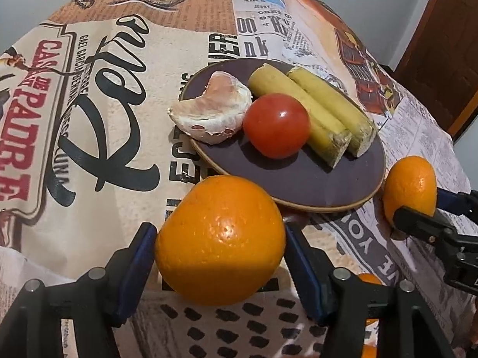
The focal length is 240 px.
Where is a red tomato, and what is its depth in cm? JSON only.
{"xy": [277, 123], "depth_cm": 14.9}
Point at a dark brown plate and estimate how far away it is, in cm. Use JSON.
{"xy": [300, 182], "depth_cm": 16.6}
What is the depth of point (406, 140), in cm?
22.9
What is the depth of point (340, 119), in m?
0.183
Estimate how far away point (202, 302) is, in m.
0.096
